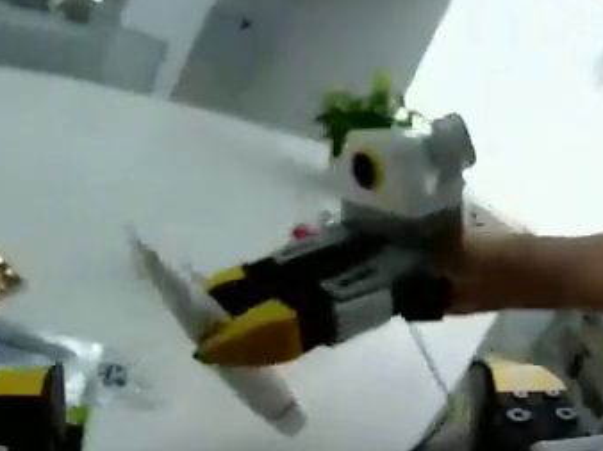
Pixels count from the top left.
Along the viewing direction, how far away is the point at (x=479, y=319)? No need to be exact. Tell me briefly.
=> That's 78 cm.
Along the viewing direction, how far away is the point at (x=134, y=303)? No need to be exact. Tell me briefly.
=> That's 34 cm.
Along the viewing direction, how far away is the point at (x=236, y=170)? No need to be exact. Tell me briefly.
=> That's 86 cm.
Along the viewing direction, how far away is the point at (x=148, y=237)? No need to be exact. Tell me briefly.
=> That's 45 cm.
